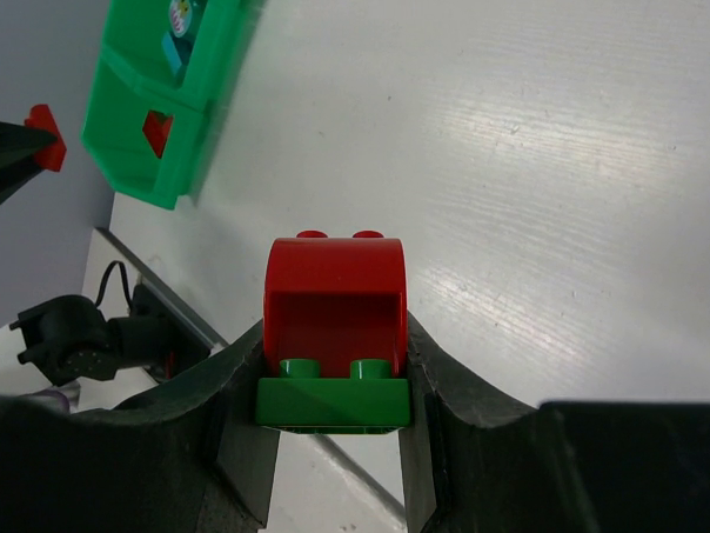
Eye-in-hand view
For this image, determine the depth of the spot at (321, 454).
39.9 centimeters
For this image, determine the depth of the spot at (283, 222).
43.9 centimeters
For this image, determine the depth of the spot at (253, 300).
47.1 centimeters
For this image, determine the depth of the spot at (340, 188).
38.9 centimeters
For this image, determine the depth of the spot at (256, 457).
9.9 centimeters
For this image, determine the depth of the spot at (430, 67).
32.8 centimeters
